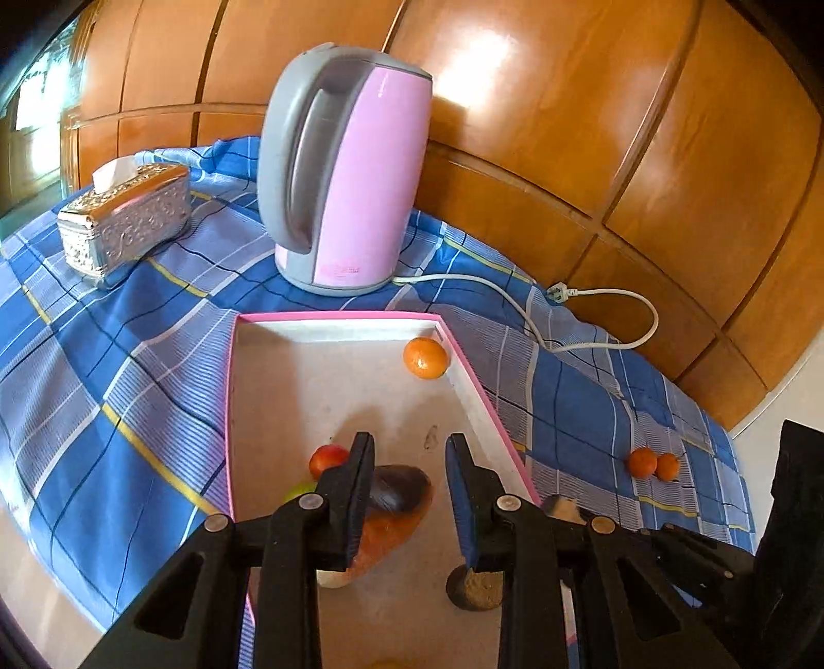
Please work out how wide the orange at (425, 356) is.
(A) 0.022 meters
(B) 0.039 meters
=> B
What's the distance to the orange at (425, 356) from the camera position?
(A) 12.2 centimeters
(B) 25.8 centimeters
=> B
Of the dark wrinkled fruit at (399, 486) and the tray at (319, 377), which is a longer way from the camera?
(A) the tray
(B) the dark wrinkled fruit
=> A
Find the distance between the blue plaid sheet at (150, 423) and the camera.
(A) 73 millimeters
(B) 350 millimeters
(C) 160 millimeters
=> C
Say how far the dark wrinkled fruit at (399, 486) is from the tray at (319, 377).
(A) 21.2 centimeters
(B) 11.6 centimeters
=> B
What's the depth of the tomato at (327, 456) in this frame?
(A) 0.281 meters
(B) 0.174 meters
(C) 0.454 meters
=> B
